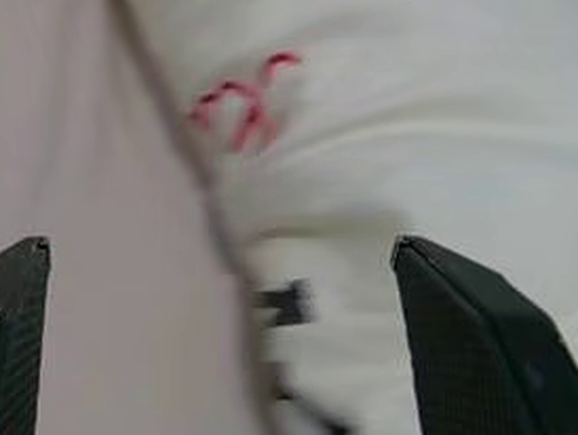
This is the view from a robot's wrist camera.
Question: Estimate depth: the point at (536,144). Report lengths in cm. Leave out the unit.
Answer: 31.5

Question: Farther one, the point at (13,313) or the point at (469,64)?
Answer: point at (469,64)

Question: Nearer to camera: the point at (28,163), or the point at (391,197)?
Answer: point at (391,197)

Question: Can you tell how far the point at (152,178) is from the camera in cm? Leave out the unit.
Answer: 40.0

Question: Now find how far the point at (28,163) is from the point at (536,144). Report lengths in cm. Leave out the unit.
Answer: 21.8

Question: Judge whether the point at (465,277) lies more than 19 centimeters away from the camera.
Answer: no

